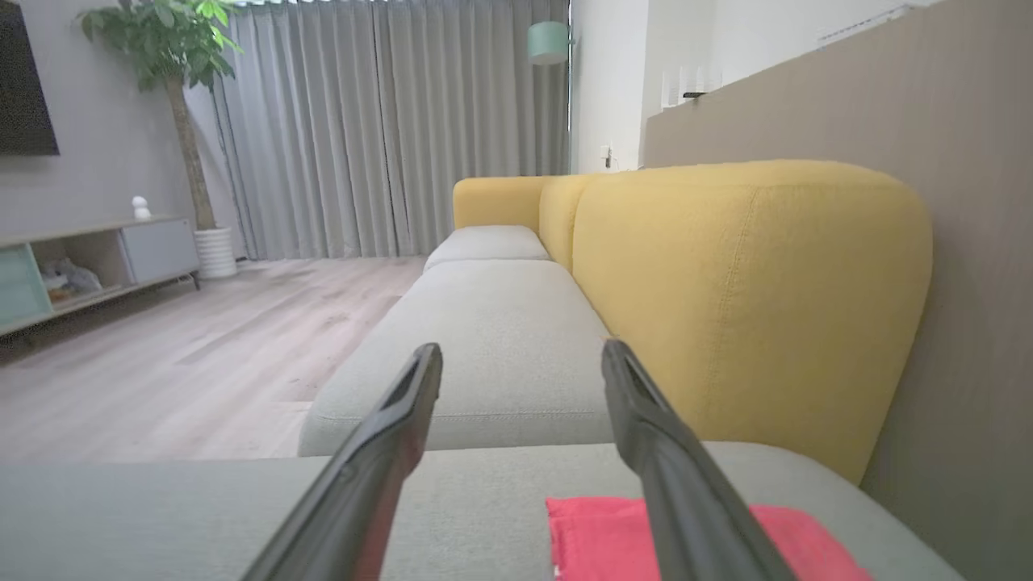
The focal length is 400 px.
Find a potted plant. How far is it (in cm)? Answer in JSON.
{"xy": [166, 35], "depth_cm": 228.4}
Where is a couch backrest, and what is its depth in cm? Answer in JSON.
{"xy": [754, 265], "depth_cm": 48.5}
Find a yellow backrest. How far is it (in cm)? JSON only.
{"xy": [561, 243], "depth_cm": 170.8}
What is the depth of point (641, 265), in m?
0.761
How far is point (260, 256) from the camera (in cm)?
358.2
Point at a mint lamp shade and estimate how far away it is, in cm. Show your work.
Pixel: (546, 33)
Edge pixels: (528, 43), (568, 43)
Span in pixels = 568 - 528 = 40 px
Actual span ~ 27.7 cm
Distance = focal length * actual span / span in pixels = 400 * 27.7 / 40 = 277.0 cm
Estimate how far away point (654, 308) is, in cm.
68.6
